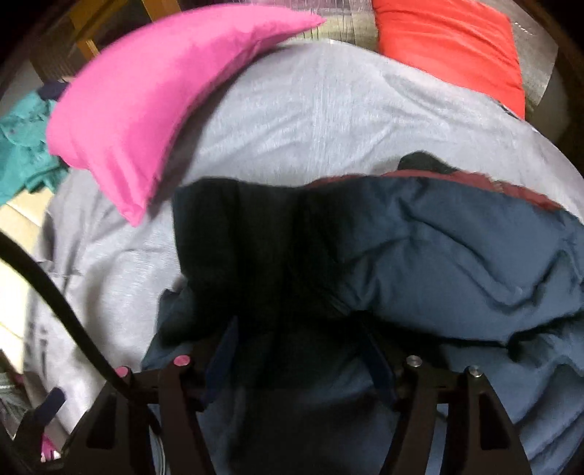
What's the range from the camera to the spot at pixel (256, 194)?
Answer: Roughly 0.128 meters.
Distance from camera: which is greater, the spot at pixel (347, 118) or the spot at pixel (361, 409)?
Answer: The spot at pixel (347, 118).
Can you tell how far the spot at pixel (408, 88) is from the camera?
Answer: Roughly 0.225 meters.
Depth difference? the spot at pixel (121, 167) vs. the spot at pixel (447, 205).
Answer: Roughly 0.068 meters.
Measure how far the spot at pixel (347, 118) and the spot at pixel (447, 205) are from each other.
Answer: Roughly 0.190 meters.
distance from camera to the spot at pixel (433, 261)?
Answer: Roughly 0.103 meters.
